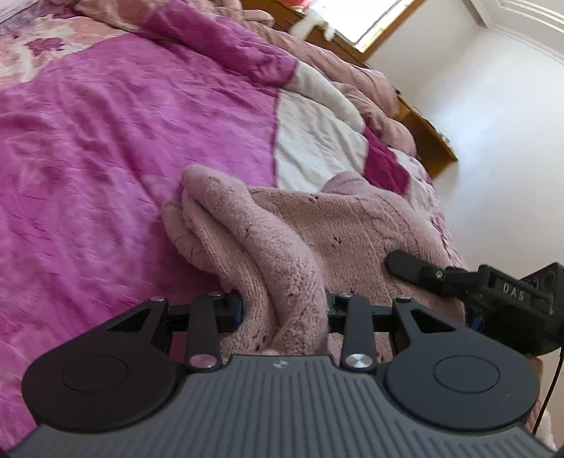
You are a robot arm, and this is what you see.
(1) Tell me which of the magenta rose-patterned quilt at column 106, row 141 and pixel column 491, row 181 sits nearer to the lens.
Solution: It looks like the magenta rose-patterned quilt at column 106, row 141 is nearer.
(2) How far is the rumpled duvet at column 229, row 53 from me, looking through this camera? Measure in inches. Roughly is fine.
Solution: Around 20 inches.
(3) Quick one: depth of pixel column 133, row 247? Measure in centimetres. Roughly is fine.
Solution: I'd say 18 centimetres.
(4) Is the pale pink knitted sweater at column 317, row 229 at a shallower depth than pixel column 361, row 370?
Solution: No
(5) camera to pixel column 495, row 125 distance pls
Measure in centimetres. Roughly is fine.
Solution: 161 centimetres.
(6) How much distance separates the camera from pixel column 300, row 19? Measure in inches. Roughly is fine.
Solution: Its depth is about 67 inches.
